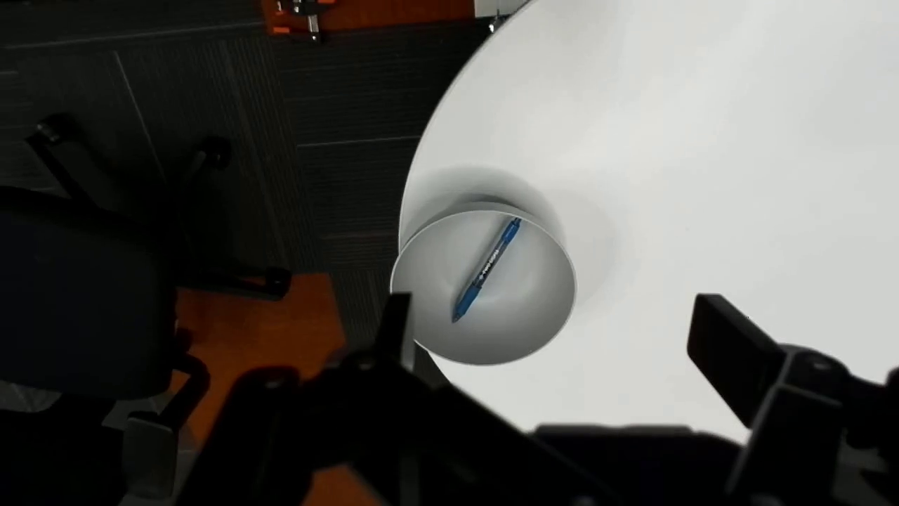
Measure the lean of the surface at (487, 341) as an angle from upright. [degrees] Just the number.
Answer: 15
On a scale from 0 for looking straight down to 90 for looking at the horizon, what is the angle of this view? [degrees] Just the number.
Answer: 30
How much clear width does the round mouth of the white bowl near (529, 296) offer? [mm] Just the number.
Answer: 163
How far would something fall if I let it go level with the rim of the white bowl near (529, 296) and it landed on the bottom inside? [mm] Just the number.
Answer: 63
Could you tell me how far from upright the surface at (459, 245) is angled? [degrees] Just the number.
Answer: 86
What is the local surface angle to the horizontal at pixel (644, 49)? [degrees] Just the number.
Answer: 0
